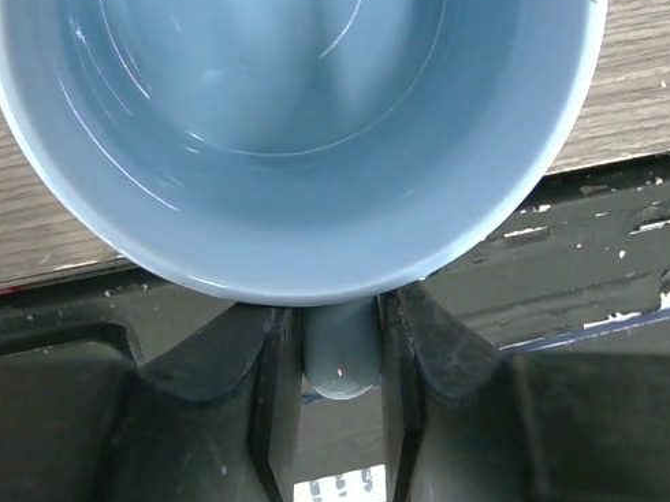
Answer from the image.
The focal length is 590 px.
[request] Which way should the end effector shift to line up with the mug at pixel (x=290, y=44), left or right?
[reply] Left.
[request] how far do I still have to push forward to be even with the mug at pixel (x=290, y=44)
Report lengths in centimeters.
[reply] 5.1 cm.
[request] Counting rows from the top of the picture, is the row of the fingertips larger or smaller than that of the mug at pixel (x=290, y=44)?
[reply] Larger.
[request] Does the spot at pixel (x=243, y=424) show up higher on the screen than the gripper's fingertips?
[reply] No.
